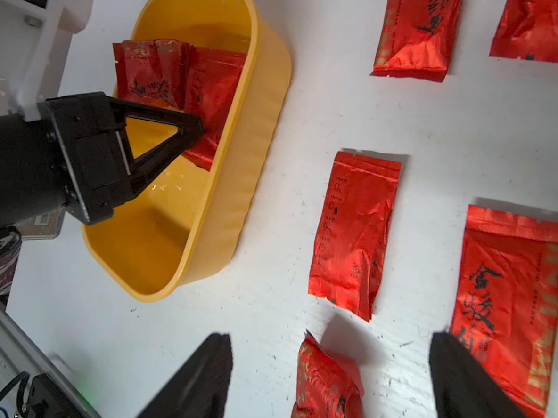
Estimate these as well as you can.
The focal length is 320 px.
Question: How far ahead of your fingertips is the shallow yellow-orange plastic storage box at [167, 240], counting only the way the gripper faces?
Options: 19 centimeters | 41 centimeters | 9 centimeters
Answer: 19 centimeters

Question: In which lateral direction, left or right, does the shallow yellow-orange plastic storage box at [167, 240] sit relative to the gripper?
Options: right | left
Answer: left

